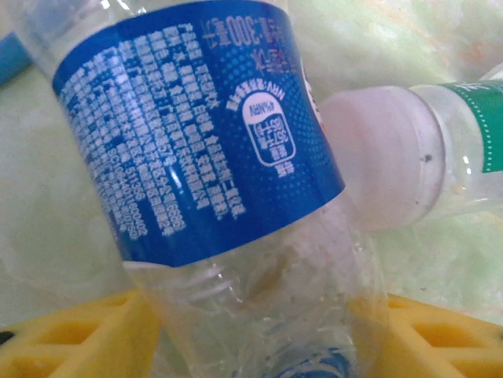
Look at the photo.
the blue-labelled bottle at [197, 134] up/down offset (gripper frame): Up 2.0 inches.
the green-labelled bottle at [464, 150] lateral side: Right.
the blue-labelled bottle at [197, 134] side relative to gripper (left/right): Left.
the blue-labelled bottle at [197, 134] depth value: 2.5 inches.
